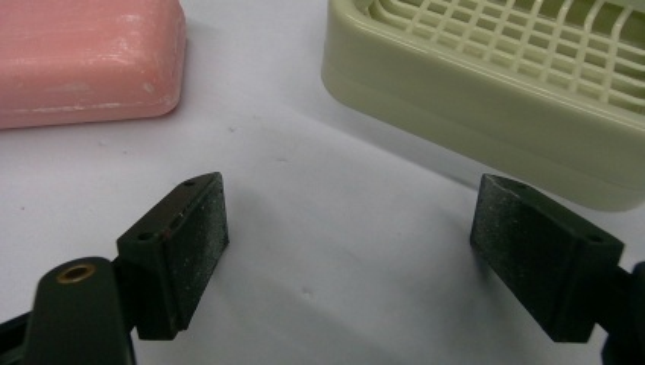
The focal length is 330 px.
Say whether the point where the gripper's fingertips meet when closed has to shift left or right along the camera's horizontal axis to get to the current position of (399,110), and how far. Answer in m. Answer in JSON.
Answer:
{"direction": "right", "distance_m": 0.018}

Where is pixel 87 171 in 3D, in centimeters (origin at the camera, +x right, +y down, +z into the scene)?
(-8.1, -0.4, 11.3)

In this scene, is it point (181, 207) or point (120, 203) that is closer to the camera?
point (181, 207)

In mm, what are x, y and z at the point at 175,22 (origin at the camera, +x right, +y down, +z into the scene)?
(-54, -59, 121)

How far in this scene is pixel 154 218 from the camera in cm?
6.5

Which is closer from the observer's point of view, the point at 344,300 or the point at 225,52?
the point at 344,300

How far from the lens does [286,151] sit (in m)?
0.117

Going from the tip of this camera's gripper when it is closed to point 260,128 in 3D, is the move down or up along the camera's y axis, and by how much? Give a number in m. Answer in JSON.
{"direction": "up", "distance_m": 0.026}

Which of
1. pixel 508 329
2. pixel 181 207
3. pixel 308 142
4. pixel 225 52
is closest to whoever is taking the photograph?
pixel 181 207

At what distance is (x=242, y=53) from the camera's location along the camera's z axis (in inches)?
5.50

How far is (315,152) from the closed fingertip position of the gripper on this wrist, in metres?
0.021

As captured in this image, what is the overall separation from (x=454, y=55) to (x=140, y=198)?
107mm

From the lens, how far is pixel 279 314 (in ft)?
0.302

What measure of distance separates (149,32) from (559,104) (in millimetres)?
124

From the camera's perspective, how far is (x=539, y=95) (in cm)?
8.9

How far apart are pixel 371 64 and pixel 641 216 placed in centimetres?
10.1

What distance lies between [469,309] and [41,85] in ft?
0.470

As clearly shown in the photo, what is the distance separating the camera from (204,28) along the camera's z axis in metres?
0.147

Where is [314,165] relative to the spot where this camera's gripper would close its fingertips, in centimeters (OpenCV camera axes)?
(-1.2, -1.2, 0.2)

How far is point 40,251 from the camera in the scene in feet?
0.327

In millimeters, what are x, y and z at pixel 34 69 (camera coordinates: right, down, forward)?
(-86, -34, 98)

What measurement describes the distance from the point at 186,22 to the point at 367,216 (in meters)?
0.121

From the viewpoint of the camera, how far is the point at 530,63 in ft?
0.372

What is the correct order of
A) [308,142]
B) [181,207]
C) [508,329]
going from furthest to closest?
[308,142]
[508,329]
[181,207]

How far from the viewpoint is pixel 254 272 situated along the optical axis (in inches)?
3.83

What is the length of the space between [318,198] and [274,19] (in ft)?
0.302

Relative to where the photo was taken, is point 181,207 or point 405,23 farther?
point 405,23
